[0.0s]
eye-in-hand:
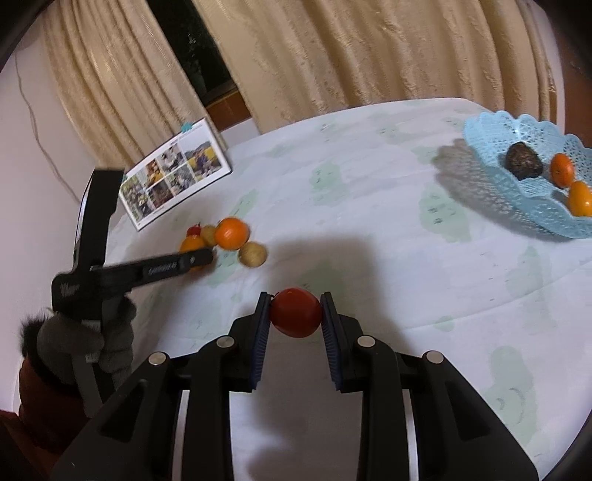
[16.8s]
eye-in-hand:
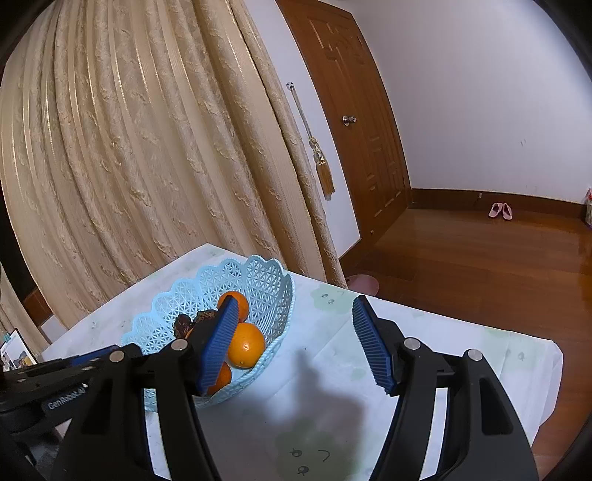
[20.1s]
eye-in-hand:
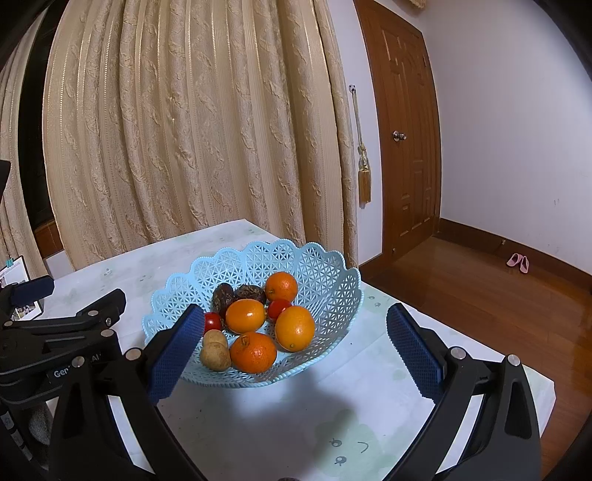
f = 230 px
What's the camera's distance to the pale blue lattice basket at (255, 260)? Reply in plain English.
Looks like 302 millimetres.
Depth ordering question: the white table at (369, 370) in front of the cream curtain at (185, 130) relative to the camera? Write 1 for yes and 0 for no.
1
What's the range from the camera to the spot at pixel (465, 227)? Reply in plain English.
1733 millimetres, roughly.
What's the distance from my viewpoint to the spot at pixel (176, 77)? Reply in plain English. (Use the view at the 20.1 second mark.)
Its depth is about 484 millimetres.
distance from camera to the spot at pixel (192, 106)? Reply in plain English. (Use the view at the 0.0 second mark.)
The depth is 626 millimetres.
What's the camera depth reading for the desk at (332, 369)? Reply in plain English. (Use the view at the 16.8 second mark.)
163 millimetres.
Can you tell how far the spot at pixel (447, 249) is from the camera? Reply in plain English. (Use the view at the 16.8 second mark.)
1353 millimetres.
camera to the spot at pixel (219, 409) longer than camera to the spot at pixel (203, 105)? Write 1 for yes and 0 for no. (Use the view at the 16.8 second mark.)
0
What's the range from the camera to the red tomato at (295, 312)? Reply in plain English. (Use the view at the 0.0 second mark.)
Somewhere near 107 millimetres.
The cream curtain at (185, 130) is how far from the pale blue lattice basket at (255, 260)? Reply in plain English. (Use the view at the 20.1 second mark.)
That's roughly 528 millimetres.
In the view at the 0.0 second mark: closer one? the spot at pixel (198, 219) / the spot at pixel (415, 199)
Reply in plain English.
I'd say the spot at pixel (415, 199).
